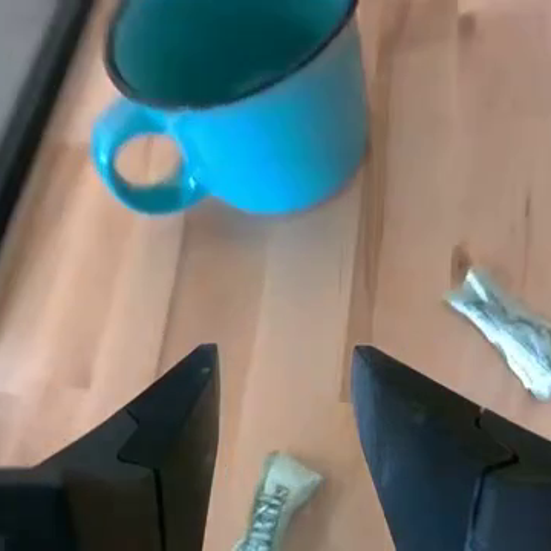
(1) Would moving the packet near <541, 360> a bit to the right, as the camera sees it, bring it sideways closer to the cup near <234, 71>?
Solution: no
(2) After a vertical cut through the gripper's center, which piece, right or left, should I keep to get rid of the packet near <541, 360>?
Solution: left
